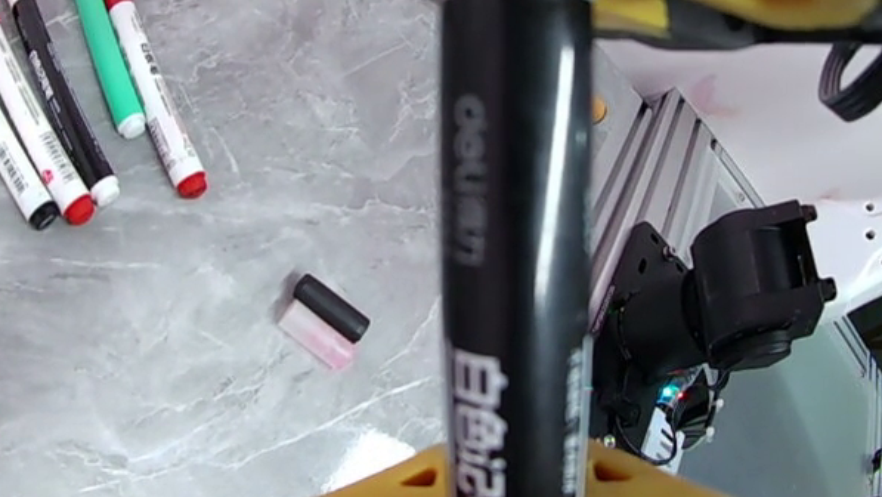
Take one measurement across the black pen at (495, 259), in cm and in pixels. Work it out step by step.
Physical size ≈ 1.3 cm
Opposite edges: (441, 259), (588, 259)
Size in the image = 588 - 441 = 147 px
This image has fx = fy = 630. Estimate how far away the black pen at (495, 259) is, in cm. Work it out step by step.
Distance from the camera = focal length * physical size / size in the image = 630 * 1.3 / 147 = 5.6 cm
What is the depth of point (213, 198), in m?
0.267
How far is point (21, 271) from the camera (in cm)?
18.6
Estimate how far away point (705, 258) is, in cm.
34.0
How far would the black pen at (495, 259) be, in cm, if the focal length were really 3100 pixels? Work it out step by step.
Distance from the camera = focal length * physical size / size in the image = 3100 * 1.3 / 147 = 27.4 cm
